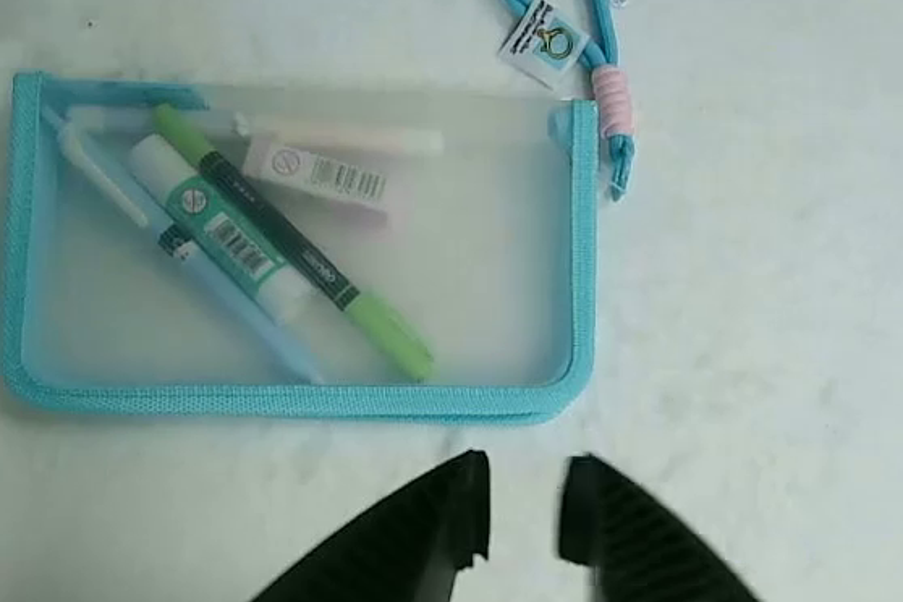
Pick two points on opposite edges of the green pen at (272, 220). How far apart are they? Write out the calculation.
True span ~ 15.1 cm
Opposite edges: (155, 108), (431, 372)
Span in pixels = sqrt((431 - 155)**2 + (372 - 108)**2) = 382 px
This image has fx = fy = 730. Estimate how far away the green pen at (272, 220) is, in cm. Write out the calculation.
Depth = focal length * true span / span in pixels = 730 * 15.1 / 382 = 28.9 cm
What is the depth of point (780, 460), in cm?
31.3
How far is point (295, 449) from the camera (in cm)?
28.4
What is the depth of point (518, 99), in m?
0.317
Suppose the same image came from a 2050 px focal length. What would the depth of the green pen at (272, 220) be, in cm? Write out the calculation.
Depth = focal length * true span / span in pixels = 2050 * 15.1 / 382 = 81.0 cm
